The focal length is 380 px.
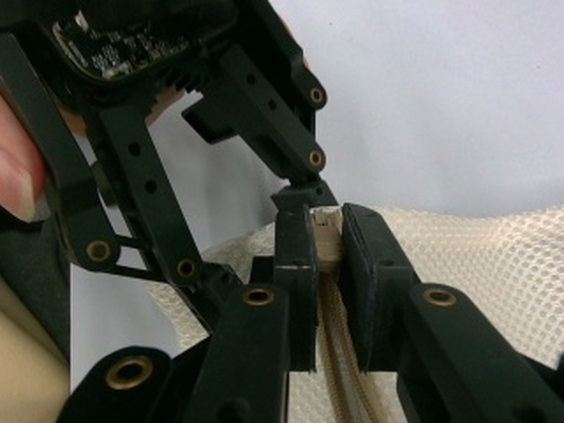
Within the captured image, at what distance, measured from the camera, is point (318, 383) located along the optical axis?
0.457 ft

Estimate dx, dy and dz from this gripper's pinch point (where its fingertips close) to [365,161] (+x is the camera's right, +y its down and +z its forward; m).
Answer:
(0.030, -0.032, 0.079)

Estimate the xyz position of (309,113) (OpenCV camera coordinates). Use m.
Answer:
(0.010, -0.036, 0.141)

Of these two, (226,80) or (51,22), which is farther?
(226,80)

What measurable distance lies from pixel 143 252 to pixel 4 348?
15.0 centimetres

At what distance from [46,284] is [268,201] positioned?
0.161 meters

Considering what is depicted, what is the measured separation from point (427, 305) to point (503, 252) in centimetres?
12.1

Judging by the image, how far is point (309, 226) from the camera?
86mm

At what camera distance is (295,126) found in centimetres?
13.3

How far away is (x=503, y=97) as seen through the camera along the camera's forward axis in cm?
20.4

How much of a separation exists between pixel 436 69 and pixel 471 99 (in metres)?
0.027

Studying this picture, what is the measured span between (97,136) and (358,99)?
0.144 meters

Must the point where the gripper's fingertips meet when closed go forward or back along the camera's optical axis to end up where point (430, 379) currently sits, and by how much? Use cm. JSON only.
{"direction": "back", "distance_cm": 5.4}

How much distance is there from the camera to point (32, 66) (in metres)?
0.097

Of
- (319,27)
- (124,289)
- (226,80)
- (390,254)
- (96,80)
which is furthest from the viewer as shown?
(319,27)

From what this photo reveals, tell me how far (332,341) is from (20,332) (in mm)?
196

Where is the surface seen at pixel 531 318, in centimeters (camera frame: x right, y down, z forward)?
(10.1, 4.3, 15.2)

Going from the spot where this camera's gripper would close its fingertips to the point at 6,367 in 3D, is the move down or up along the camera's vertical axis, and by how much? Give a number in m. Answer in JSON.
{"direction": "down", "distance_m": 0.075}

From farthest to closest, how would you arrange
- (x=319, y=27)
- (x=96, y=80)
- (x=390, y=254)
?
(x=319, y=27) > (x=96, y=80) > (x=390, y=254)

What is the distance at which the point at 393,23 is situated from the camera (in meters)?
0.229

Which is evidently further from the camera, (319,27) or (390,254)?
(319,27)

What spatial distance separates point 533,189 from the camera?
18.2cm

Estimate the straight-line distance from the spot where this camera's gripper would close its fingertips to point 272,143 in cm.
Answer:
4.3

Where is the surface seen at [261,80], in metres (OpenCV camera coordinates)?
(-0.007, -0.043, 0.127)

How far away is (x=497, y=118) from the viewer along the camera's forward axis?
199mm

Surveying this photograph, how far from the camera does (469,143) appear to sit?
193 millimetres

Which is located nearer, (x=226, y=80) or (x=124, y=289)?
(x=226, y=80)
